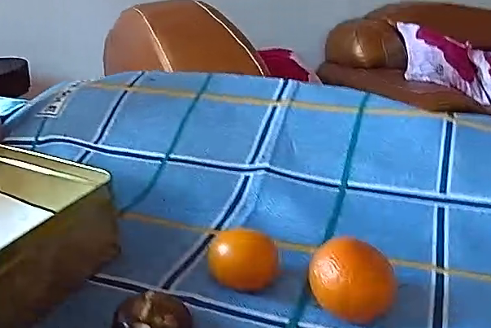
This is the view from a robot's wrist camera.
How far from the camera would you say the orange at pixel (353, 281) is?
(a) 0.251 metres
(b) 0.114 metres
(a) 0.251 metres
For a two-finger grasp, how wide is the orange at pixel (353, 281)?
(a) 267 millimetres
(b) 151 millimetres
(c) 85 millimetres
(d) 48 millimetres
(d) 48 millimetres
